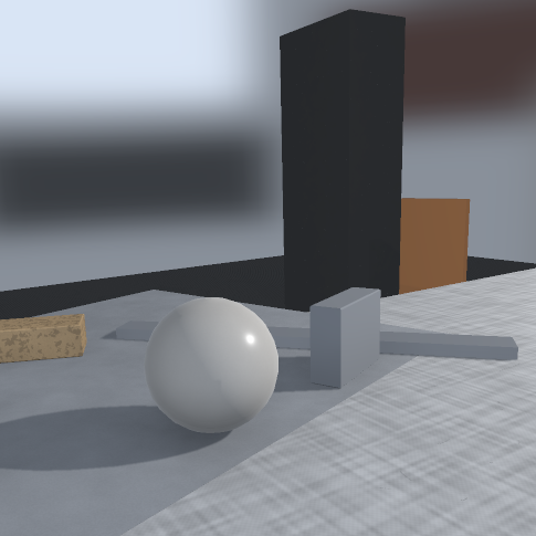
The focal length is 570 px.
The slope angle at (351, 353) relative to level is 90 degrees.
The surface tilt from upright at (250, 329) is 40 degrees.
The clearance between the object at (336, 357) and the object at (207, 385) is 4.7 cm.
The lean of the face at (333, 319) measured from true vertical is 0 degrees.
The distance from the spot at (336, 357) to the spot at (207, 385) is 10.8 cm.
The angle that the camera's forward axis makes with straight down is 81 degrees.
